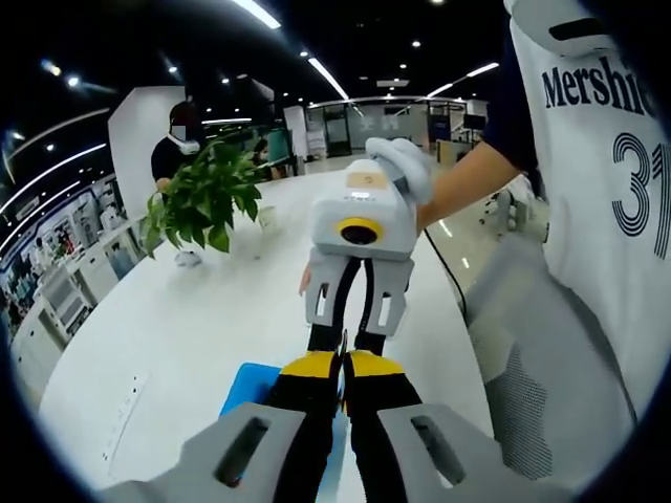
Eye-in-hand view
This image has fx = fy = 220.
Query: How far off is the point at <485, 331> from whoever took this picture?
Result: 31.0 cm from the camera.
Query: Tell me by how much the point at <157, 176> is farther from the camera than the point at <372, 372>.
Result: I'd say 90.1 cm.
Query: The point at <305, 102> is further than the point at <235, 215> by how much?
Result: 422.8 cm farther.
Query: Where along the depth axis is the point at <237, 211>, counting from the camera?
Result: It's about 107.6 cm away.
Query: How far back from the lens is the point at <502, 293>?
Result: Estimated at 29.1 cm.
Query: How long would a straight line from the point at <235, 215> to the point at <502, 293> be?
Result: About 110.8 cm, straight-line.
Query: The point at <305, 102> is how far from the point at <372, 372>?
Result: About 683.3 cm, straight-line.
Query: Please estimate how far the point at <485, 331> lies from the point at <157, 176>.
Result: Around 168.2 cm, point to point.
